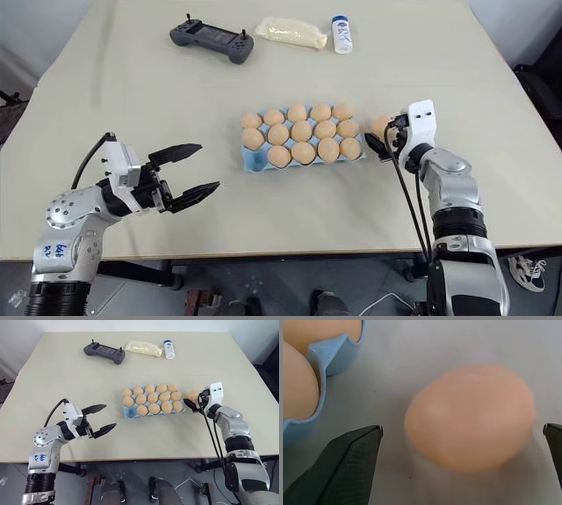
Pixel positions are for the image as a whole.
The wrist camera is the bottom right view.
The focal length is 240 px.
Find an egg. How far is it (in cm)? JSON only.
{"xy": [471, 416], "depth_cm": 8.2}
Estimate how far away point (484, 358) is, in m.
0.147
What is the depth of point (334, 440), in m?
0.076
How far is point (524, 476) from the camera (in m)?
0.099
